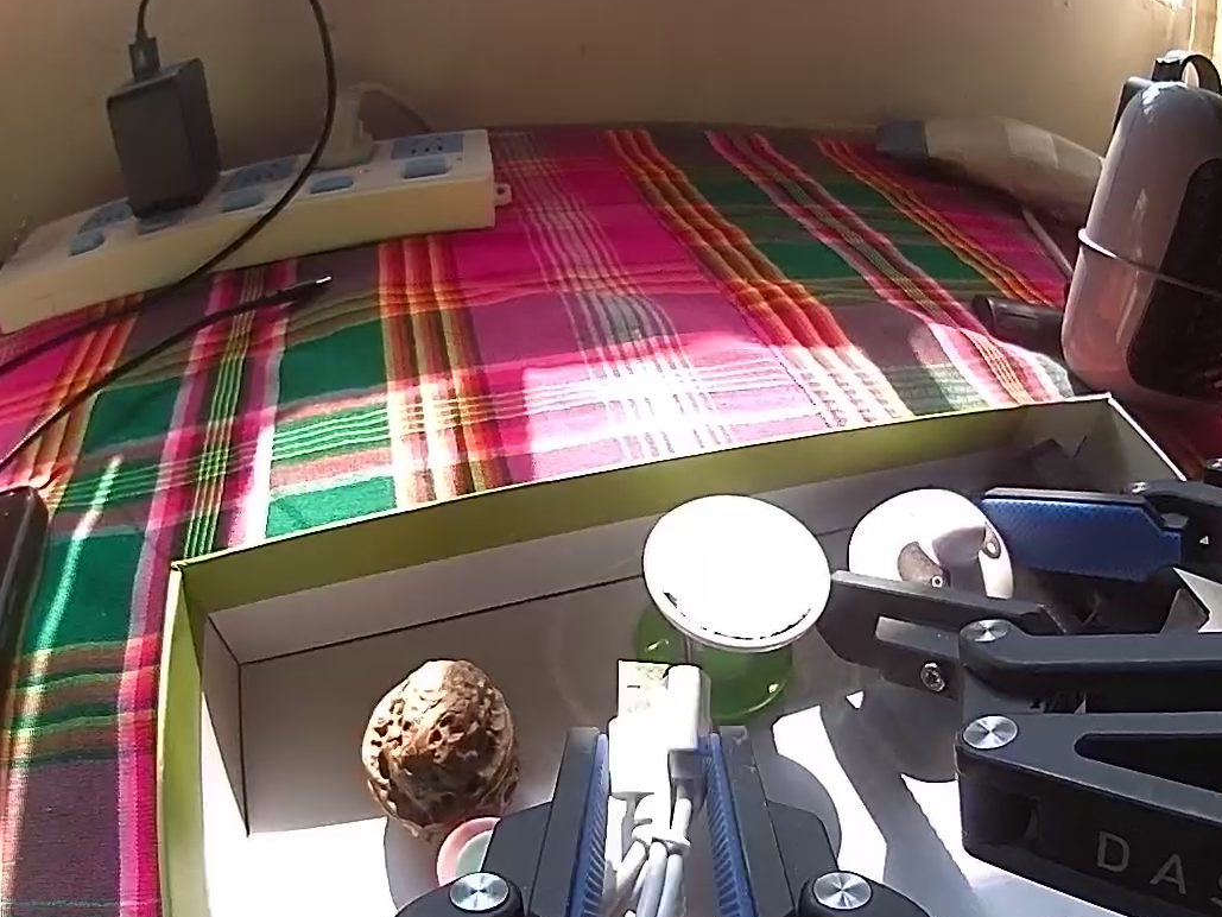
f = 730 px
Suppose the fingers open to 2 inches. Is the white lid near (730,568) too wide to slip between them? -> no
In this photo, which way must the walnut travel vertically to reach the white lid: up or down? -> up
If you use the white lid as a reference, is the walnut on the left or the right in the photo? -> left
